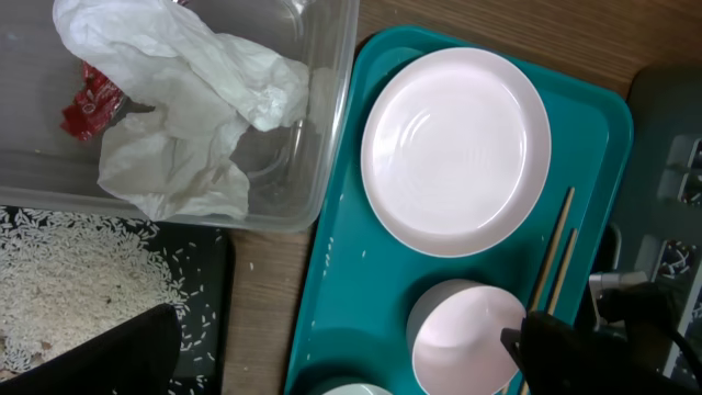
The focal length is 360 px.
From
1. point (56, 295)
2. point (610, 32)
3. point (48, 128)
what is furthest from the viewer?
point (610, 32)

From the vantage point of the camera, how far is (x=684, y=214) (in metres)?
0.314

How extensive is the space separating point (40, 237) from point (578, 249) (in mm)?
502

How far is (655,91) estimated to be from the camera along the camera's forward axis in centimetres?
34.7

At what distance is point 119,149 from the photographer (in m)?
0.204

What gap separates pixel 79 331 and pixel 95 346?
293mm

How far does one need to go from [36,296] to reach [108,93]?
0.172 metres

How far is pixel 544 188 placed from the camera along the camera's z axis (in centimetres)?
36.5

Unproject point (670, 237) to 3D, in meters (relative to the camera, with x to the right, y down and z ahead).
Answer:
(0.291, 0.035, 0.322)

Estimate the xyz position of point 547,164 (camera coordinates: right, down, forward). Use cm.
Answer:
(18.7, -3.3, 33.8)

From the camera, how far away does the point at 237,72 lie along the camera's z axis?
0.797 ft

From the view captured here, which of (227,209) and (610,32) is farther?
(610,32)

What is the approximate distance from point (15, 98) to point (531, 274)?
47.7 cm

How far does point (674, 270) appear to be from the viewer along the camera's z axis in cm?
31.8

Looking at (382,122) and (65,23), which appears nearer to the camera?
(65,23)

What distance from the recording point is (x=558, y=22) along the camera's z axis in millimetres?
339

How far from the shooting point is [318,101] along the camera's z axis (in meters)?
0.242
